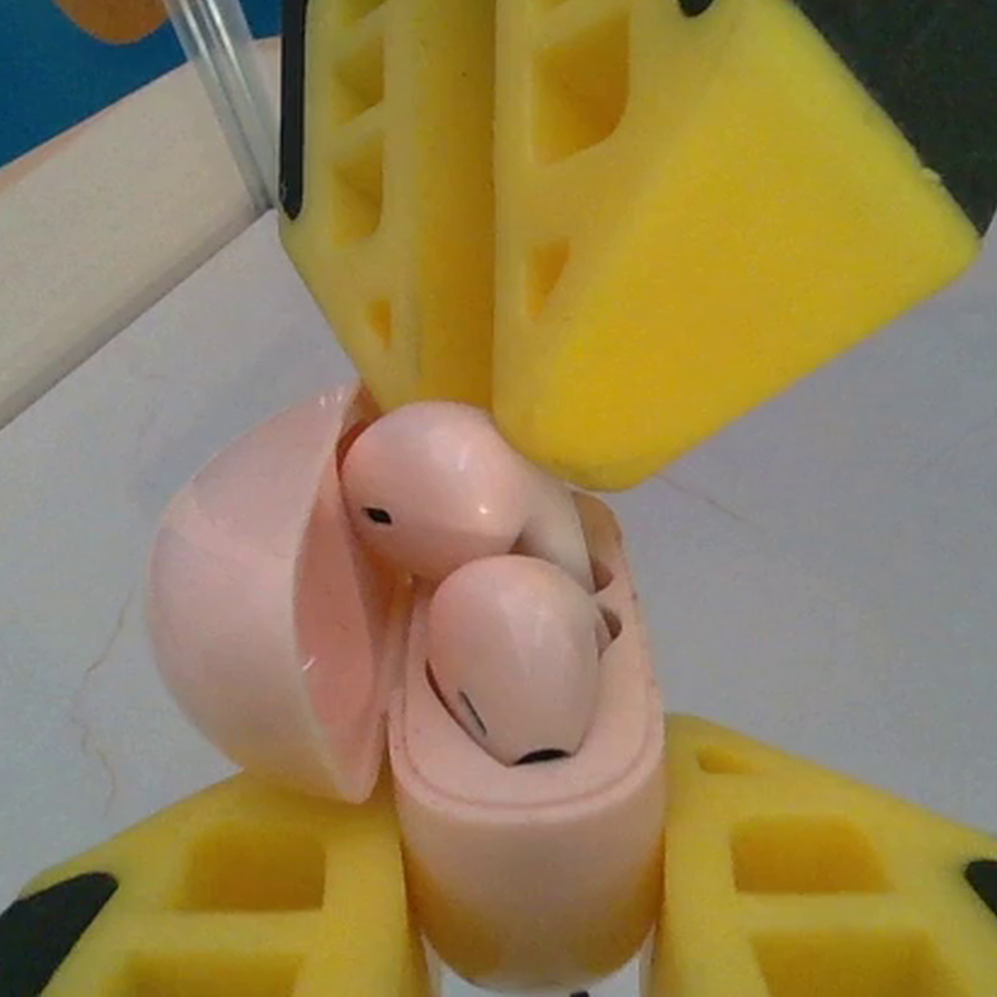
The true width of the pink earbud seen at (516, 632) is 0.5 inches.
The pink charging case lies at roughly 2.5 inches from the camera.
